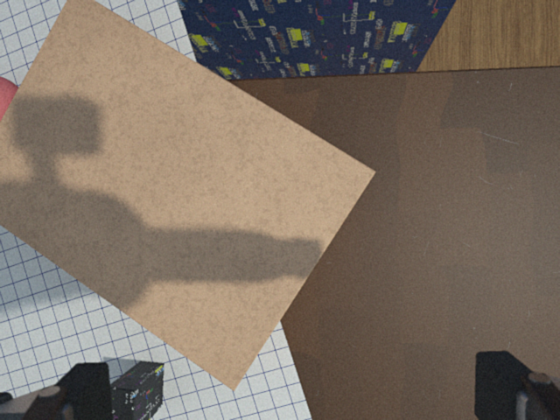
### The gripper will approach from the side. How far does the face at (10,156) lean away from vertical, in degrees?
About 90°

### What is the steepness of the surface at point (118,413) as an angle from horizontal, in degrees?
About 0°

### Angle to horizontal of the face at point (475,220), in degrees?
About 0°

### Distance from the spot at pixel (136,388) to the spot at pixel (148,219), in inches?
About 5 inches

